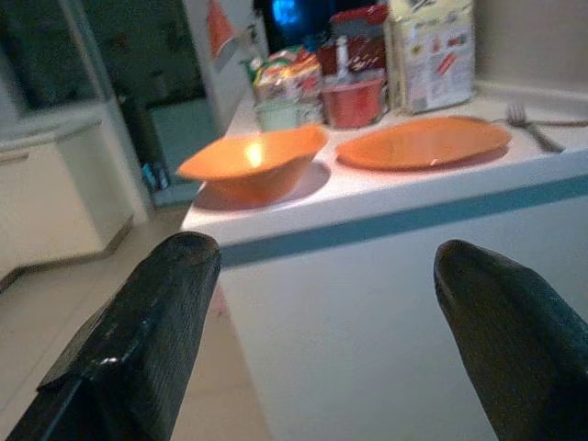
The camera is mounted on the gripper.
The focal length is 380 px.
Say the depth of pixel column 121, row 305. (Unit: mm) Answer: The camera is 66 millimetres from pixel column 121, row 305.
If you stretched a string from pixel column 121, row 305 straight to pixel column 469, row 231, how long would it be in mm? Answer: Straight line: 509 millimetres.
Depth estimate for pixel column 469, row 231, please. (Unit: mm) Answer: I'd say 503 millimetres.
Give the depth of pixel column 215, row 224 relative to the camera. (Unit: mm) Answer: It's 438 millimetres away.
